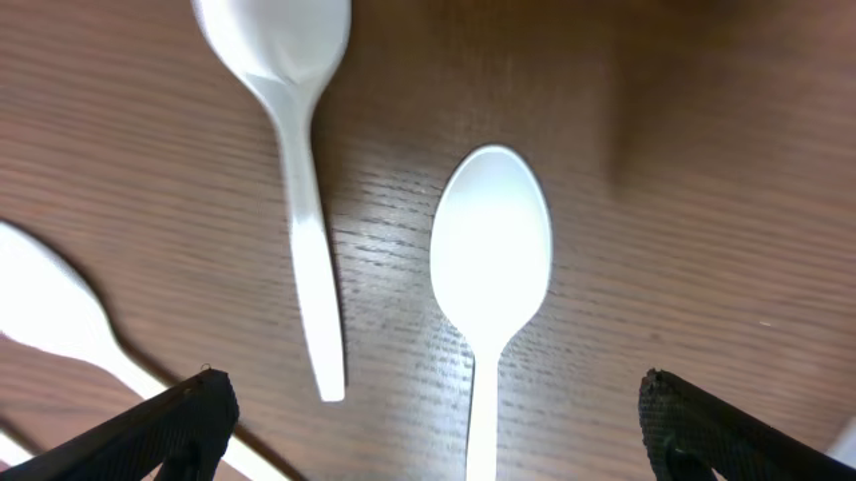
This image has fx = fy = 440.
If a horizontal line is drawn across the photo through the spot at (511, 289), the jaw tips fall below it.
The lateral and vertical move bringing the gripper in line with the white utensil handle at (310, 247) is 3.8 cm left and 0.9 cm up.
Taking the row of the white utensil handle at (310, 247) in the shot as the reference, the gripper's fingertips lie below it.
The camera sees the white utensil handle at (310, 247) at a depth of 13.9 cm.
